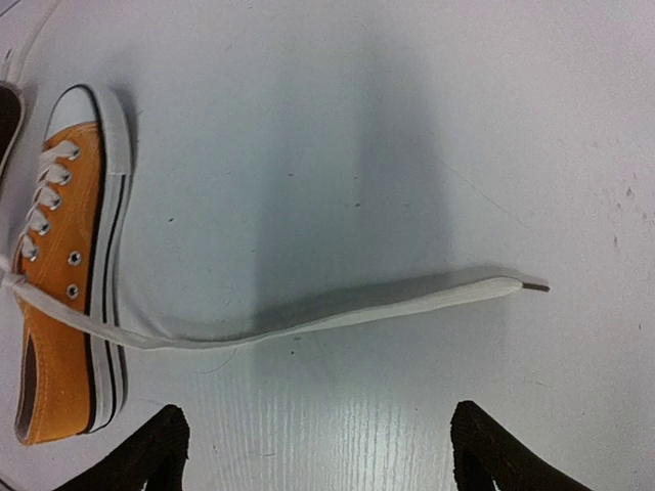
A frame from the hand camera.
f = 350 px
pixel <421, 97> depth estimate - 18.6 cm
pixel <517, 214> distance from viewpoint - 16.8 cm
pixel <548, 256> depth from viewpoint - 16.2 cm
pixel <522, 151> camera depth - 17.1 cm
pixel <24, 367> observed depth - 14.6 cm
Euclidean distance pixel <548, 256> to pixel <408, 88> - 12.3 cm
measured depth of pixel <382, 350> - 17.4 cm
